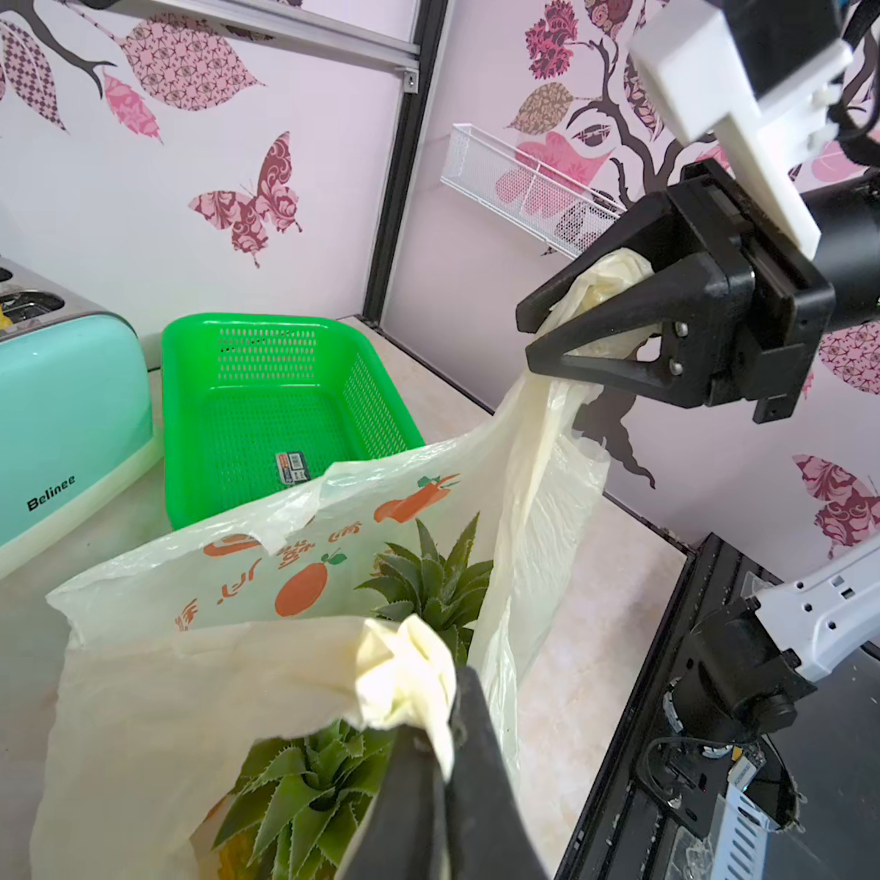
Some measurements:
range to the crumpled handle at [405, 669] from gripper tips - 2 centimetres
